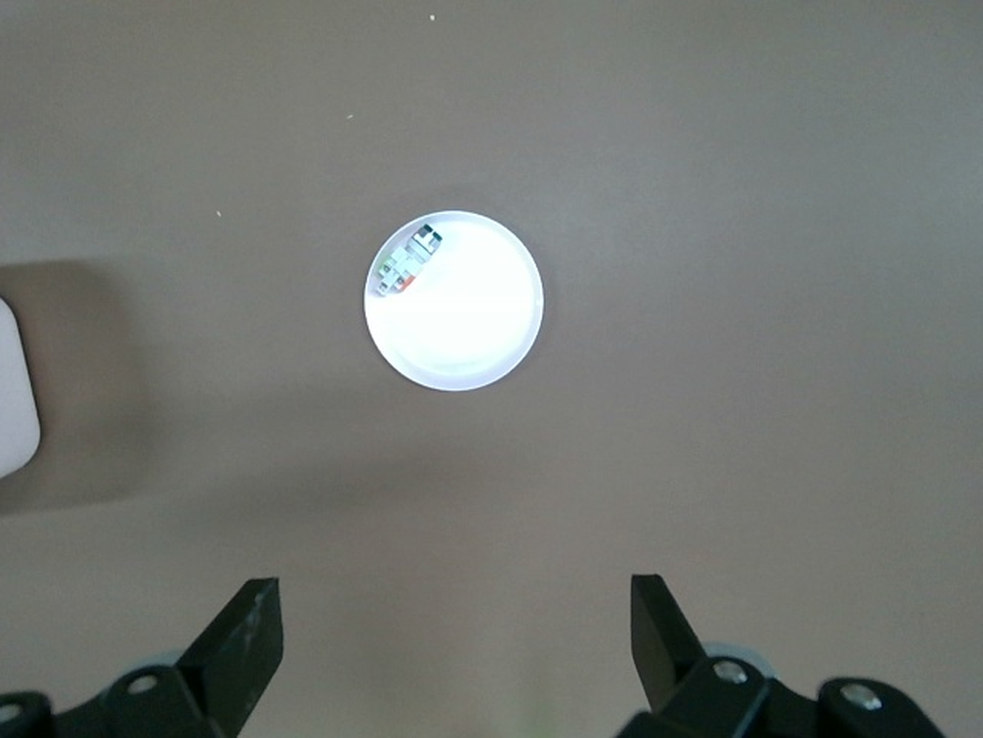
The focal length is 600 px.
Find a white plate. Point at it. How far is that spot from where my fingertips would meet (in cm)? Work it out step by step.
Where the fingertips would meet: pixel (455, 588), depth: about 16.4 cm
White plate: pixel (463, 326), depth: about 62.9 cm
Ahead = object depth - fingertip depth = 62.9 - 16.4 = 46.5 cm
Right of the fingertips: about -2.3 cm
Down from the fingertips: about -10.7 cm
Total distance = sqrt(ahead^2 + right^2 + down^2) = sqrt(46.5^2 + (-2.3)^2 + (-10.7)^2) = 47.8 cm
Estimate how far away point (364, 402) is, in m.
0.640
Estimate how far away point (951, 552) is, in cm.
69.8
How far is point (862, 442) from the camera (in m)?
0.675
